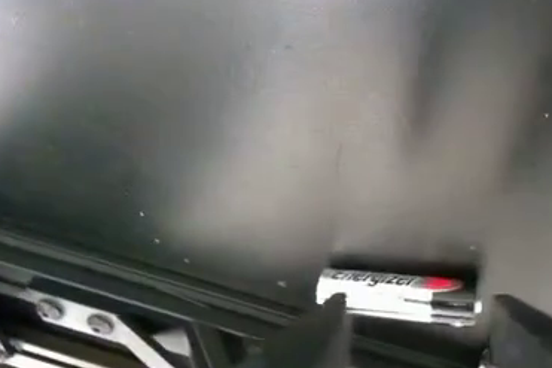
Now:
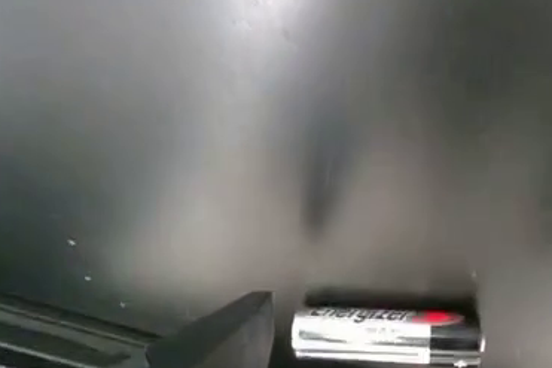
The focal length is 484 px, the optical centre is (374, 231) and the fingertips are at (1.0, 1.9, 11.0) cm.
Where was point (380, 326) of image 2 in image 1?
[389, 290]
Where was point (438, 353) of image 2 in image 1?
[438, 314]
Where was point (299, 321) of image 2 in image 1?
[323, 282]
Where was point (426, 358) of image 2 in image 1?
[427, 317]
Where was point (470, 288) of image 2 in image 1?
[474, 256]
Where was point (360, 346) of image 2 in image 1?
[372, 305]
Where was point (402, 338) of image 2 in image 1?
[408, 301]
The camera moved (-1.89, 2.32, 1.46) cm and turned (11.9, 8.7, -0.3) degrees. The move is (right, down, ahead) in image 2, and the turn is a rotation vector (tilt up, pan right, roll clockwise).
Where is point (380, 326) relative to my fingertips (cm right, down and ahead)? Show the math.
Same point in image 1: (389, 290)
Lens distortion: small
Corrected for the turn = (389, 290) rotated by (-11.9, -8.7, 0.3) degrees = (313, 397)
Parallax in y = 397 − 326 = 71 px
Pixels from centre = 397 − 231 = 166 px
Depth = (focal length × move down − pixels from centre × move ahead) ÷ parallax = (484 × 2.32 − 166 × 1.46) ÷ 71 = (1122.88 − 242.36) ÷ 71 = 880.52 ÷ 71 = 12.4 cm
Right of the camera = (x − centre x) × depth ÷ focal length = (380 − 374) × 12.4 ÷ 484 = 0.2 cm
Down from the camera = (y − centre y) × depth ÷ focal length = (326 − 231) × 12.4 ÷ 484 = 2.4 cm
From the fingertips = (right, down, depth) − fingertips = (0.2, 2.4, 12.4) − (1.0, 1.9, 11.0) = (-0.8, 0.5, 1.4) cm
Would closing now pinch that exact spot? maybe
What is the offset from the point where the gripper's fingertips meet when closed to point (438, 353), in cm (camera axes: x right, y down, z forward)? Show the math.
Same point in image 1: (438, 314)
Lens distortion: small
Corrected for the turn = (438, 314) rotated by (-11.9, -8.7, 0.3) degrees = (365, 422)
Parallax in x = 365 − 438 = -73 px
Pixels from centre = 365 − 374 = -9 px
Depth = (focal length × move right − pixels from centre × move ahead) ÷ parallax = (484 × (-1.89) − (-9) × 1.46) ÷ (-73) = (-914.76 − (-13.14)) ÷ (-73) = -901.62 ÷ (-73) = 12.4 cm
Right of the camera = (x − centre x) × depth ÷ focal length = (438 − 374) × 12.4 ÷ 484 = 1.6 cm
Down from the camera = (y − centre y) × depth ÷ focal length = (353 − 231) × 12.4 ÷ 484 = 3.1 cm
From the fingertips = (right, down, depth) − fingertips = (1.6, 3.1, 12.4) − (1.0, 1.9, 11.0) = (0.6, 1.2, 1.4) cm
Would closing now pinch that exact spot? maybe
